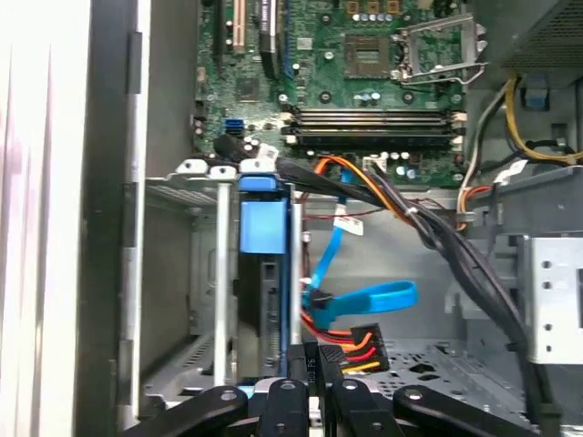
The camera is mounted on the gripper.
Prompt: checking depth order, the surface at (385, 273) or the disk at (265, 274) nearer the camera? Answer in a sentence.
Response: Between the surface at (385, 273) and the disk at (265, 274), the lens is nearest to the disk at (265, 274).

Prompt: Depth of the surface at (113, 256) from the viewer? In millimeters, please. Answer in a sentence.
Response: The surface at (113, 256) has a depth from the camera of 169 millimeters.

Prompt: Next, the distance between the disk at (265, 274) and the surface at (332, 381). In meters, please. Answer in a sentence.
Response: Between the disk at (265, 274) and the surface at (332, 381), the distance is 0.078 meters.

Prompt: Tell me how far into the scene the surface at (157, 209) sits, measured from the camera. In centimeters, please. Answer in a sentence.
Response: Along the camera's viewing axis, the surface at (157, 209) is 25.4 centimeters out.

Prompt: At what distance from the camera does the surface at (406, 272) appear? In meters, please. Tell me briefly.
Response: The surface at (406, 272) sits 0.336 meters from the camera.

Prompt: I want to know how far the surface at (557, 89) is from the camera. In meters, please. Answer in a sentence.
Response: The z-distance from the camera to the surface at (557, 89) is 0.332 meters.

